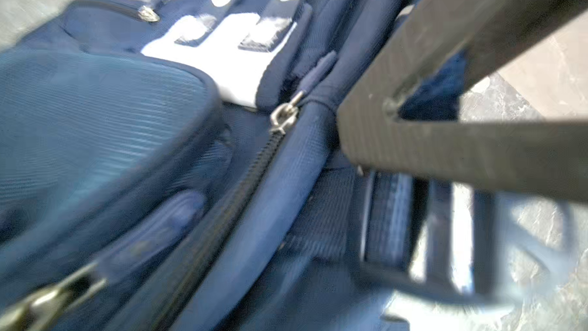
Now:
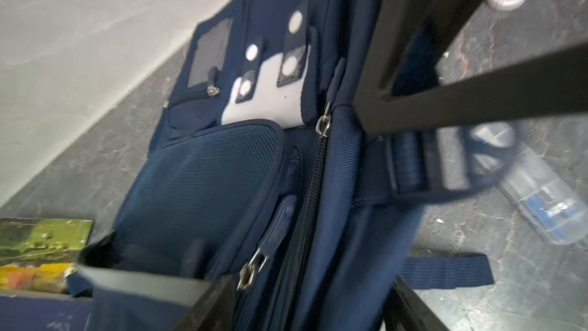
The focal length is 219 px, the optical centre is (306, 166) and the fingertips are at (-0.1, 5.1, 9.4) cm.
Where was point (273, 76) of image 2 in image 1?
[238, 34]
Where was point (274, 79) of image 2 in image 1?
[238, 39]
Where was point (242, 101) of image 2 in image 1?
[182, 44]
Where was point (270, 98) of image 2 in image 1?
[222, 56]
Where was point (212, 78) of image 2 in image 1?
[156, 1]
